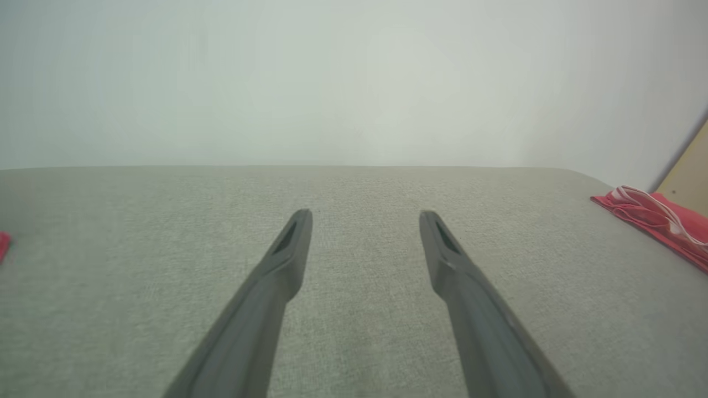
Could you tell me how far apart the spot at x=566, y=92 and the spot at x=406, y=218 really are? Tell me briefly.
Approximately 26.8 inches.

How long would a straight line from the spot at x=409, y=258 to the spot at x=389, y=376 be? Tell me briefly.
Best guess: 3.8 inches.

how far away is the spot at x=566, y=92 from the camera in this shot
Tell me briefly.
25.6 inches, roughly.

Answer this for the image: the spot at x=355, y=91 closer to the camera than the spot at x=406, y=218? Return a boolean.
false

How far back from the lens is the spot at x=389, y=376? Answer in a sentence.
I'd say 5.5 inches.

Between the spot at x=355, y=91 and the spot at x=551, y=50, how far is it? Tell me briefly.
approx 18.3 inches

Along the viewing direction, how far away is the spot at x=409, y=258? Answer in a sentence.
That's 8.6 inches.

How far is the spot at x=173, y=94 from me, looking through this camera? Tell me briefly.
Close to 16.4 inches.

